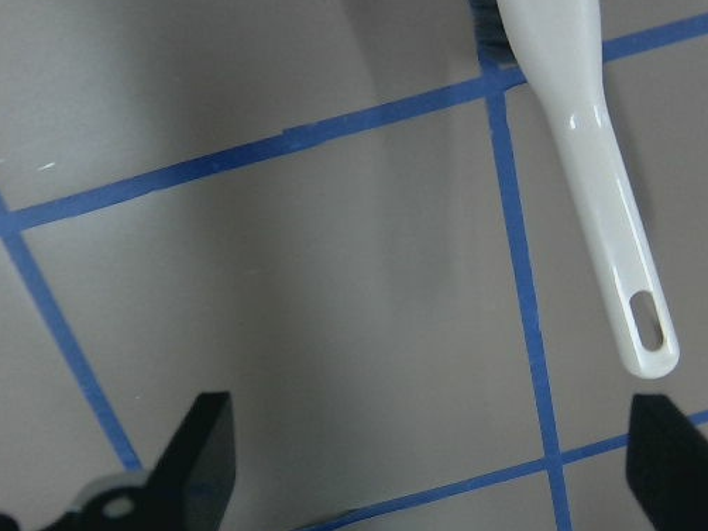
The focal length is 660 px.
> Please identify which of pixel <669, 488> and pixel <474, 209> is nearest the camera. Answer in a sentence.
The nearer one is pixel <669, 488>.
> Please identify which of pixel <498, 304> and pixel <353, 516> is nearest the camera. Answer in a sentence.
The nearer one is pixel <498, 304>.
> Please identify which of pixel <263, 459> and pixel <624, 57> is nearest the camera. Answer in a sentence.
The nearer one is pixel <624, 57>.
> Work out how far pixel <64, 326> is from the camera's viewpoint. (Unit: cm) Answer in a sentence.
It's 34 centimeters away.
